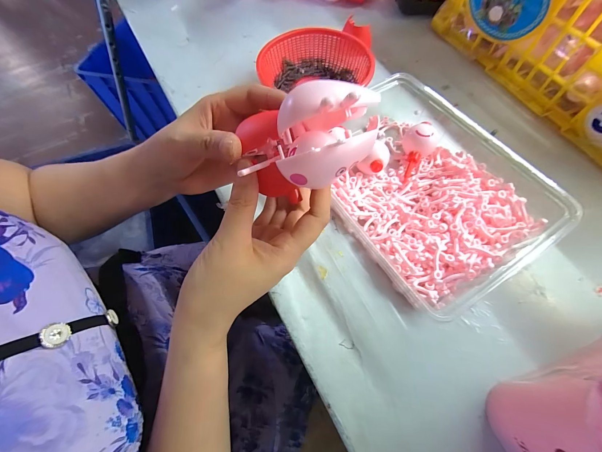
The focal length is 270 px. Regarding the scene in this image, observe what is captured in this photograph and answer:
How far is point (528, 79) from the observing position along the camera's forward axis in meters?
0.337

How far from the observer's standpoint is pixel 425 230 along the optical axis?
0.245 m

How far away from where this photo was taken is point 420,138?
27.2cm

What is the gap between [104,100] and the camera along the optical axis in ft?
3.722

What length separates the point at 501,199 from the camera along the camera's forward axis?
0.803 ft

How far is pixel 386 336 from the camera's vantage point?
0.223 metres

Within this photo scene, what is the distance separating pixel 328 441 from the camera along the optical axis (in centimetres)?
84.4

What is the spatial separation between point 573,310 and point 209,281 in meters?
0.300

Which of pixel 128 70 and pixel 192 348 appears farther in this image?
pixel 128 70

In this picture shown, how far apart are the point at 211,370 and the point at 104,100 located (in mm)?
1371

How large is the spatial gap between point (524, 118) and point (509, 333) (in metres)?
0.269

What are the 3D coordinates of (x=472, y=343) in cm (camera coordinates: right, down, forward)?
(14.0, 9.6, 21.8)

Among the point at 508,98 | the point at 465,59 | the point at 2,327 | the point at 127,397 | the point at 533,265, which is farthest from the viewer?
the point at 465,59

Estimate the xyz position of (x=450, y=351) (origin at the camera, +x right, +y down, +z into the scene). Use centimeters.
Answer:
(12.1, 10.1, 21.6)

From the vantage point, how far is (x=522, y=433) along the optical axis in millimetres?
164

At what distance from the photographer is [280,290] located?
24.2 cm

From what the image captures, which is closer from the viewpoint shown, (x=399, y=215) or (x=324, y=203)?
(x=324, y=203)

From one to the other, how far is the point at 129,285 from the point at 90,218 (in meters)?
0.092

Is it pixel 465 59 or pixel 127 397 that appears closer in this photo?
pixel 127 397

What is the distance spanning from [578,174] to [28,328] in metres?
0.525

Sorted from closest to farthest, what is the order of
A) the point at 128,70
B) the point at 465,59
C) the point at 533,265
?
the point at 533,265 < the point at 465,59 < the point at 128,70

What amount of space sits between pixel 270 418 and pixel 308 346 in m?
0.234

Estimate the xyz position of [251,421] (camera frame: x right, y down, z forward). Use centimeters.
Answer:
(-6.6, 26.0, 35.7)
